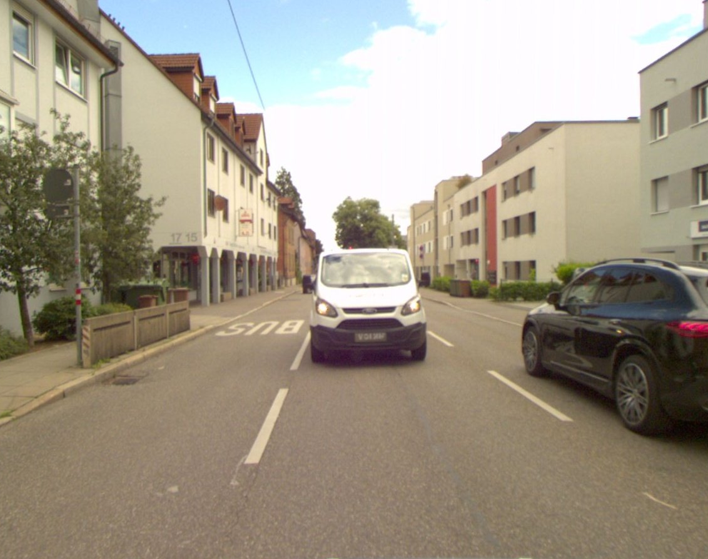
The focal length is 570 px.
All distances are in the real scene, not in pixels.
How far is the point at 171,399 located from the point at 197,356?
13.9 feet

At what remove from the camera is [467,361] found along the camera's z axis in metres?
10.5

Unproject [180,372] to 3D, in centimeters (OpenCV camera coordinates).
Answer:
(-315, 167, 1017)

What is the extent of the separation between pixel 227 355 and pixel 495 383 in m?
5.92

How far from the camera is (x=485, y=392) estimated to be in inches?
307

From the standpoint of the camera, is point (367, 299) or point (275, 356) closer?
point (367, 299)

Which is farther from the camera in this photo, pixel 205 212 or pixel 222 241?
pixel 222 241

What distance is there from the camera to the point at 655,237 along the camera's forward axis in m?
22.4

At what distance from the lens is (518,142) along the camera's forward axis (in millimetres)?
43277

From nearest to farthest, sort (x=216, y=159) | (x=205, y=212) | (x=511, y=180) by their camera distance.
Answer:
1. (x=205, y=212)
2. (x=216, y=159)
3. (x=511, y=180)

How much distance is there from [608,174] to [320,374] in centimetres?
2670

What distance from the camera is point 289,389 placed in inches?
322

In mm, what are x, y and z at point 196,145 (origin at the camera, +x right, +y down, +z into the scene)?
(-7477, -6274, 26409)

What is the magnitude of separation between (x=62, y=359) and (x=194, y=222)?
16.6 meters

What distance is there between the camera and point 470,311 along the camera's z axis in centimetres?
2382

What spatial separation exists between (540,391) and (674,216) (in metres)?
16.4

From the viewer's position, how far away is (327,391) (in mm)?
7982

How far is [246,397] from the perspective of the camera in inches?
307

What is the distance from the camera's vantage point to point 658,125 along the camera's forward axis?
2238 centimetres

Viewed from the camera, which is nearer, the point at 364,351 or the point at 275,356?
the point at 364,351

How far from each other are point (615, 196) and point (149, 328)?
26.8m

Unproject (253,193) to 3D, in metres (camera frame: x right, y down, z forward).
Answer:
(-7.27, -6.15, 40.42)

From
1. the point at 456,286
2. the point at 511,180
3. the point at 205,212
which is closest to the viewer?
the point at 205,212
